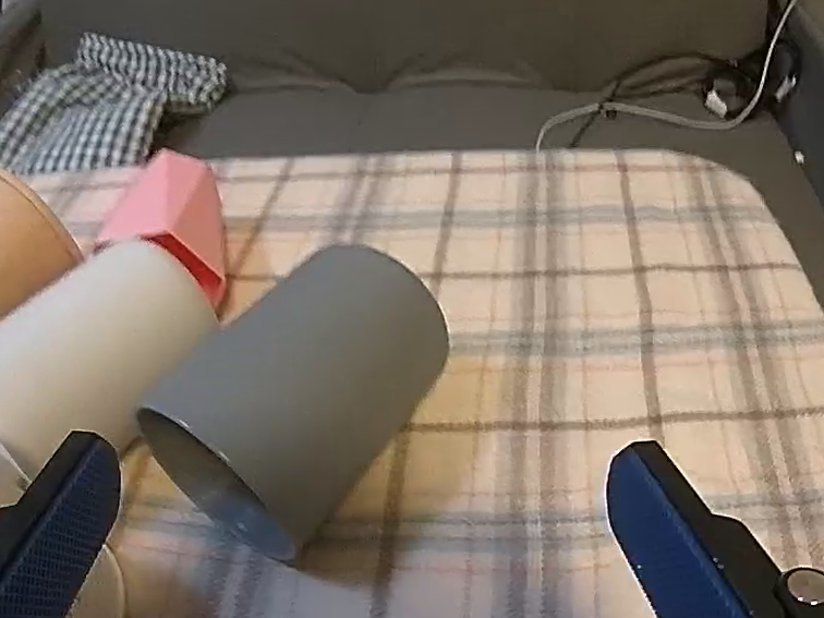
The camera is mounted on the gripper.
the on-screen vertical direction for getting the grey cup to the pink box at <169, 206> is up
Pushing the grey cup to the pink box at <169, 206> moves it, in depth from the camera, farther
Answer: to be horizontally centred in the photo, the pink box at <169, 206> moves right.
